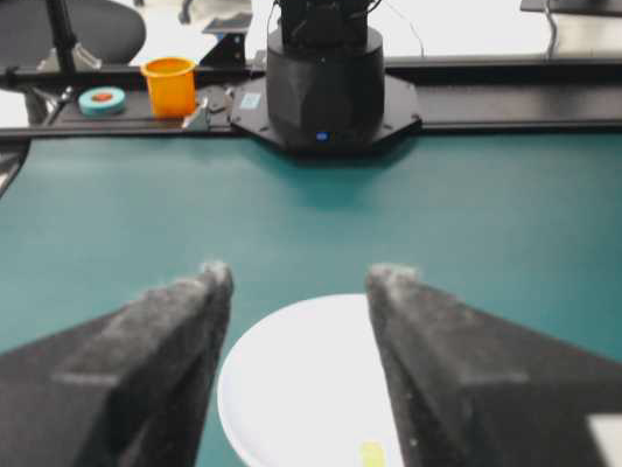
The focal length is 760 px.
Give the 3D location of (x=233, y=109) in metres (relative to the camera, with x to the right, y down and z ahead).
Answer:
(-0.083, -0.133, 0.818)

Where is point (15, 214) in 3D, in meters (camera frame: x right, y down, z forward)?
(-0.269, -0.018, 0.692)

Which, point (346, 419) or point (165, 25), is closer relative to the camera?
point (346, 419)

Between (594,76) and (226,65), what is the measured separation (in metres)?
0.448

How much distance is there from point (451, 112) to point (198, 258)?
0.370 meters

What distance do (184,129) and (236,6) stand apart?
8.202ft

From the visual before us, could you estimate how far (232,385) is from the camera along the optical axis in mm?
426

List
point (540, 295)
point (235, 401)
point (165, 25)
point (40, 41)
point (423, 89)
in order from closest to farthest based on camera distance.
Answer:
1. point (235, 401)
2. point (540, 295)
3. point (423, 89)
4. point (40, 41)
5. point (165, 25)

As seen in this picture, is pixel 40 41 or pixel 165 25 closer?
pixel 40 41

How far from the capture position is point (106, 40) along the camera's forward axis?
1648mm

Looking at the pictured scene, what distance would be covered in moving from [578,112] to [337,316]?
0.508 m

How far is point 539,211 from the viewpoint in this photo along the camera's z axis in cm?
68.5

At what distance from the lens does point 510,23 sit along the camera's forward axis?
3.822ft

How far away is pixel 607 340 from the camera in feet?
1.774

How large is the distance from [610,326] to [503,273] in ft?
0.302

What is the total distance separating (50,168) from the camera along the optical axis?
0.765 metres

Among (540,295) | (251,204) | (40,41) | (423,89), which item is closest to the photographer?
(540,295)

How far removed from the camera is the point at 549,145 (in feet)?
2.631

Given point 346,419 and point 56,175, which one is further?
point 56,175

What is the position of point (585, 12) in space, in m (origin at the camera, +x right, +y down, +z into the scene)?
(0.435, -0.350, 1.211)

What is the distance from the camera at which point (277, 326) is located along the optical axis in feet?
1.525

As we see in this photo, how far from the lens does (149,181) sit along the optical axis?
74.5 centimetres

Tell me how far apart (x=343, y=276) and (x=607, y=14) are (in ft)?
2.737
